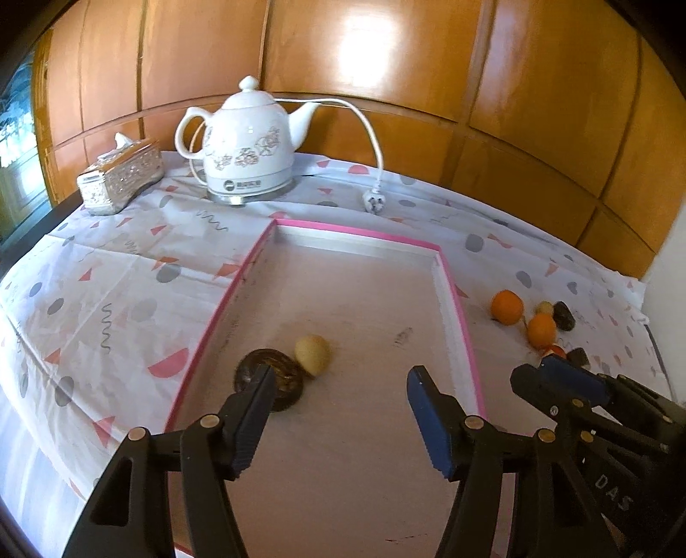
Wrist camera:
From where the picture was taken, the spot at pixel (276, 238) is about 28 cm away.
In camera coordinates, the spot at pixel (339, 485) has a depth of 13 cm.
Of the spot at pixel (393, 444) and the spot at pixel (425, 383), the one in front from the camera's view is the spot at pixel (425, 383).
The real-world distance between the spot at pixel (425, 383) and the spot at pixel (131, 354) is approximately 22 cm.
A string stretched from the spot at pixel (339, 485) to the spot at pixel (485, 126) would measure 55 cm.
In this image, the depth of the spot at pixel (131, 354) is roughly 17 cm.
